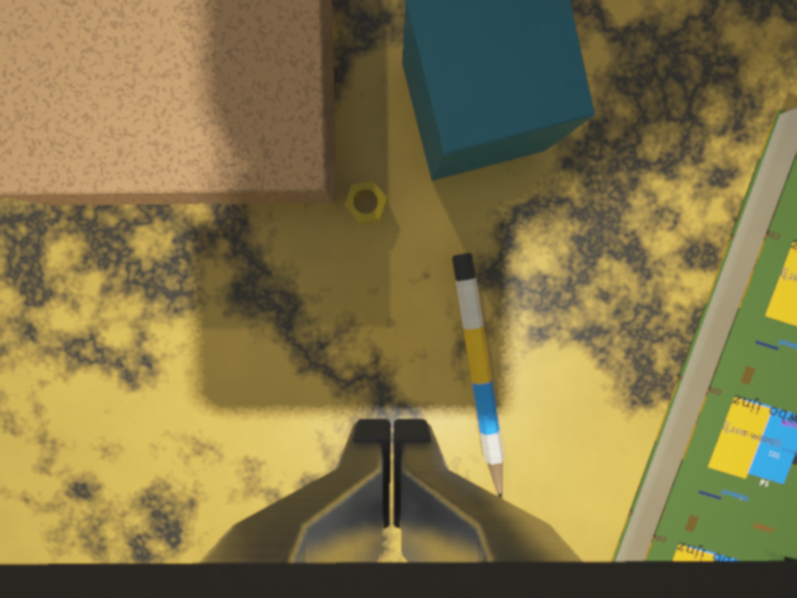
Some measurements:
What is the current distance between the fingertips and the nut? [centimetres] 11.2 cm.
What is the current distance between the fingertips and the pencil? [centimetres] 7.7 cm.
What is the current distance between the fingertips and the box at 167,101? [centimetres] 14.8 cm.
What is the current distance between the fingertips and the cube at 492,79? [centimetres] 12.6 cm.
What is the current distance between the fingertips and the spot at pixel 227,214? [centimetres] 13.1 cm.
